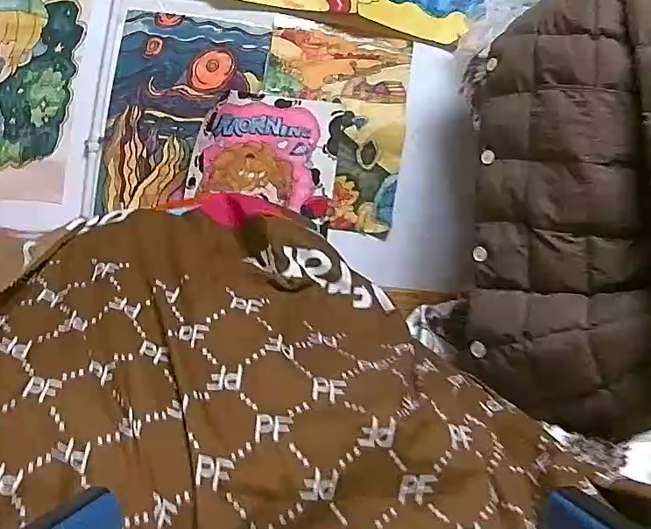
Tell me the distance from the camera to the brown puffer jacket at [624, 187]. (in mm) Roughly is fine.
=> about 799 mm
Work out how far the wall at [191, 3] is from the camera's viewpoint. (in mm) Roughly is fine.
=> about 1093 mm
From where this photo was taken, how far away is the spot at pixel [292, 320]? (in mm) Roughly is fine.
=> about 754 mm
Is the spot at pixel [305, 412] farther from the camera than the spot at pixel [12, 408]?
=> yes
What's the distance to the spot at pixel [466, 353] from the camera position? (in mm) Roughly is fine.
=> about 938 mm
depth from camera for the spot at pixel [159, 483]
(in mm) Roughly is fine.
=> about 550 mm
